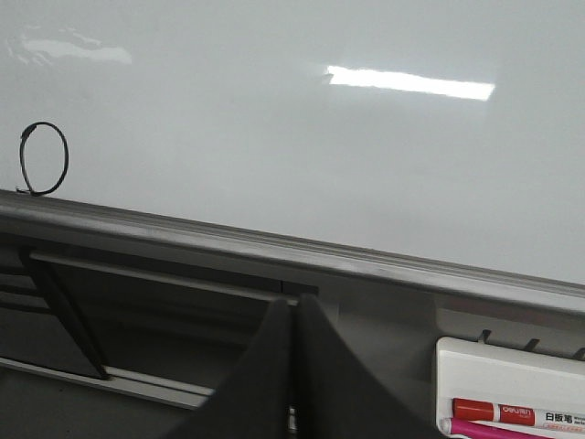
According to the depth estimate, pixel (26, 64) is 31.3 cm from the camera.
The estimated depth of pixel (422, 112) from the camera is 27.0 cm.
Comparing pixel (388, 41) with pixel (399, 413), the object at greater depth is pixel (388, 41).
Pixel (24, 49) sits 31.1 cm from the camera.
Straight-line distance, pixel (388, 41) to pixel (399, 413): 23.9 cm.
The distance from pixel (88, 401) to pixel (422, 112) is 107.1 cm.
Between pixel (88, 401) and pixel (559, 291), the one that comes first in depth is pixel (559, 291).
